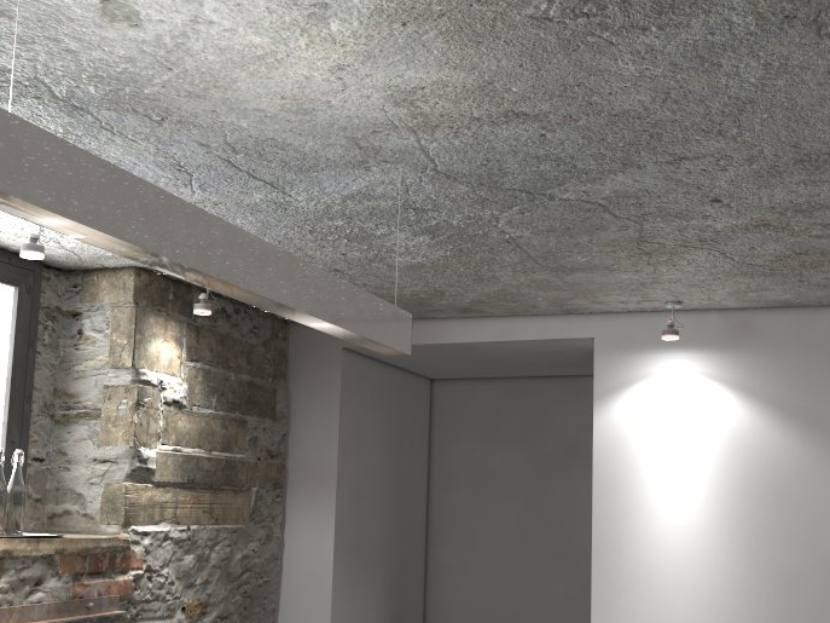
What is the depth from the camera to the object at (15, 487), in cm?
374.2
